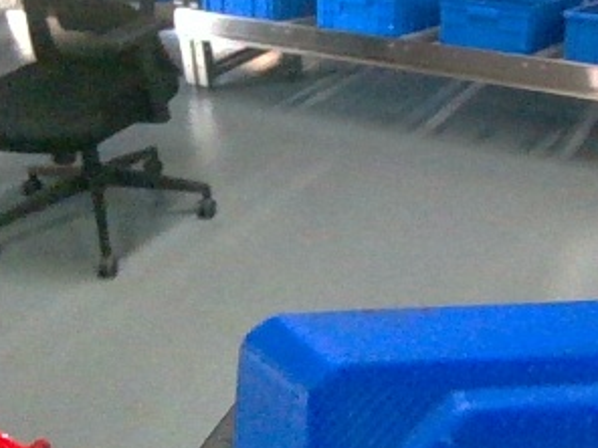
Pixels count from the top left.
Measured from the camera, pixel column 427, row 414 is 62 millimeters away.
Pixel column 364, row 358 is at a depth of 63 millimeters.
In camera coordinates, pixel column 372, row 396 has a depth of 63 millimeters.
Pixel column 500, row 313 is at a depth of 68 millimeters.
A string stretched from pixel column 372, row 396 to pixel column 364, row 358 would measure 3 millimeters.
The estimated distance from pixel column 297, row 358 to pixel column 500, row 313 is 18 millimeters.
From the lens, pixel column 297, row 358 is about 65 millimeters away.
